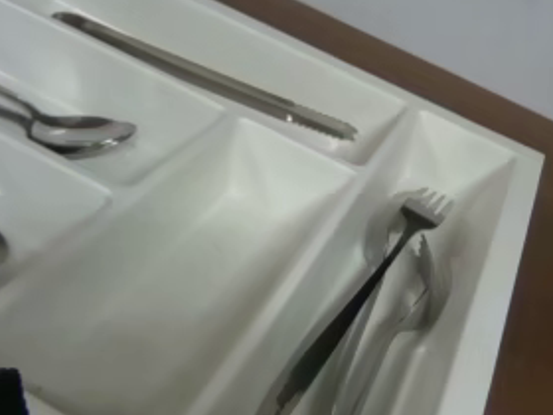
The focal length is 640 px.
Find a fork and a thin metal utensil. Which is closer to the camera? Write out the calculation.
Fork: at (423, 210), depth ≈ 38.9 cm
Thin metal utensil: at (340, 129), depth ≈ 45.7 cm
Depths: 38.9 < 45.7
Closer: fork
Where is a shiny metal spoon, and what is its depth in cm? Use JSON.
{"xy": [60, 129], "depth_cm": 36.6}
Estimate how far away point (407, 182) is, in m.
0.442
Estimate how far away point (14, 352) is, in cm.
24.5
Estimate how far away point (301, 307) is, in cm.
30.0
